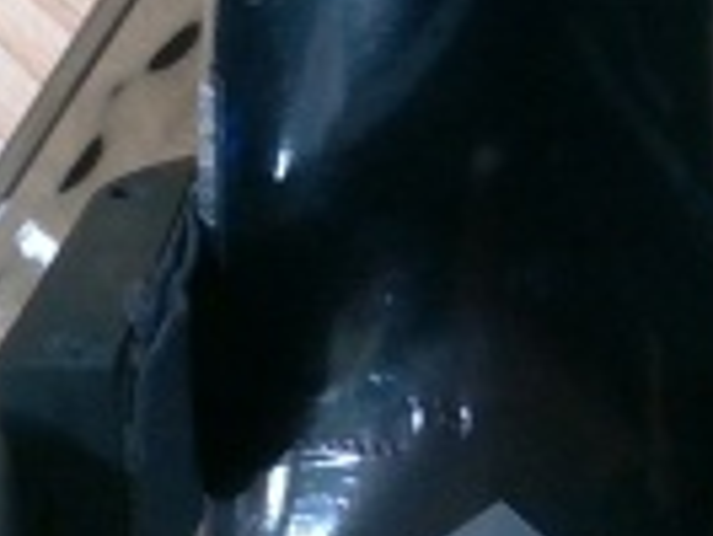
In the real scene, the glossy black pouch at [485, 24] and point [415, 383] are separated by 2.5 centimeters, point to point.
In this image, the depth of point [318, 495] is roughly 8.3 centimeters.
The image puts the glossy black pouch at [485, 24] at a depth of 7.5 centimeters.
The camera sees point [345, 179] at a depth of 7.9 centimeters.
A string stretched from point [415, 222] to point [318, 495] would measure 2.0 centimeters.
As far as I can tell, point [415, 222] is 7.8 centimeters from the camera.
